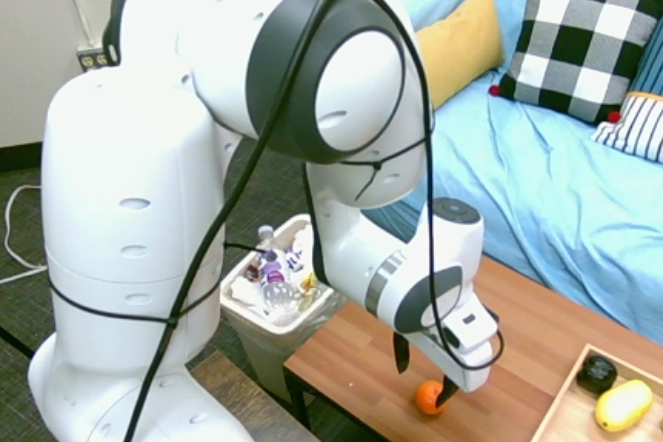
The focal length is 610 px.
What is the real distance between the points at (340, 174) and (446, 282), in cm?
23.3
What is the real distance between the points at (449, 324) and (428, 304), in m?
0.114
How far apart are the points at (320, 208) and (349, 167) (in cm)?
16.6
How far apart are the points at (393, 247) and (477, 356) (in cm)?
20.2
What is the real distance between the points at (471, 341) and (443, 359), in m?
0.083
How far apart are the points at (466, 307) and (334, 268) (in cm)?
19.5
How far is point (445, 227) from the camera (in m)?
0.727
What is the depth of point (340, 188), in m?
0.565
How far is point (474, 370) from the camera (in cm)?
82.0
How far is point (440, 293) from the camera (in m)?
0.708
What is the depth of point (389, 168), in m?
0.522
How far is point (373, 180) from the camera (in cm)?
53.1
